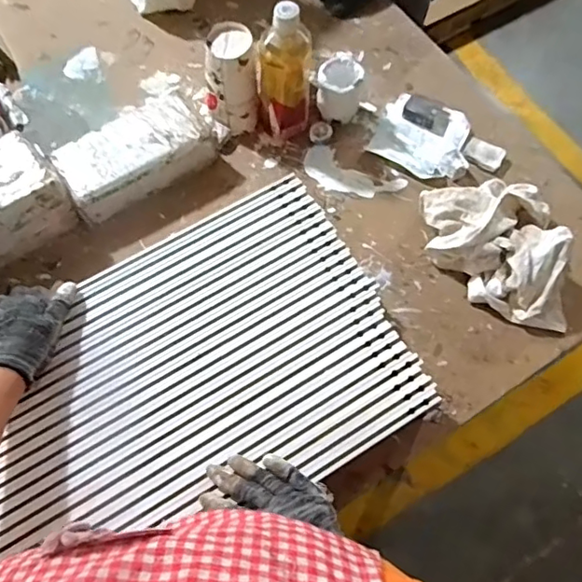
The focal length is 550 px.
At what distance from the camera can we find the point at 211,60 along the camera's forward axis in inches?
30.47

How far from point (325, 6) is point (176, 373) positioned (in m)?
0.666

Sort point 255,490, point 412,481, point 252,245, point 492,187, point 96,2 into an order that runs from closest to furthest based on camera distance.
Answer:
point 255,490 → point 252,245 → point 492,187 → point 96,2 → point 412,481

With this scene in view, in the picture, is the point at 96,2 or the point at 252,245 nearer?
the point at 252,245

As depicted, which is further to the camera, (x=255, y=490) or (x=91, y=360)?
(x=91, y=360)

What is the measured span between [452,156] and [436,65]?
0.182 meters

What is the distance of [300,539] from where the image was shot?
27.7 cm

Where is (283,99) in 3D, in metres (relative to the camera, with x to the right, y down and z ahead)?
(-0.013, -0.254, 0.779)

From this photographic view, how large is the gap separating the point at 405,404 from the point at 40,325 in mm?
418

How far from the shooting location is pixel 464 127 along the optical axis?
0.864 meters

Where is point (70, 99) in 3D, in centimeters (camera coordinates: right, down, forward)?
(-35.4, -30.2, 89.9)

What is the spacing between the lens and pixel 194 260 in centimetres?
70.3

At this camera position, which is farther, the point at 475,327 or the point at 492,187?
the point at 492,187

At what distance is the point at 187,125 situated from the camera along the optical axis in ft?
2.607

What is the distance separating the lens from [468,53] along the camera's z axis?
2.382 m

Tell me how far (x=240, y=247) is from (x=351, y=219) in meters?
0.176

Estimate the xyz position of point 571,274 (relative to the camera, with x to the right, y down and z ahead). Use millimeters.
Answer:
(361, -17, 743)

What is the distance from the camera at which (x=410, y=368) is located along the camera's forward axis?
0.641 meters

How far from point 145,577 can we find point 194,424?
0.358 meters

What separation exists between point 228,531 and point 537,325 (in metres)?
0.571

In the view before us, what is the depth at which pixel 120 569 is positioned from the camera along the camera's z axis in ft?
0.800

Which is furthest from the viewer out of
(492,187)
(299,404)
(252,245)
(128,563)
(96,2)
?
(96,2)

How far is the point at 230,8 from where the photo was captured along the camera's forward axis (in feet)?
3.201
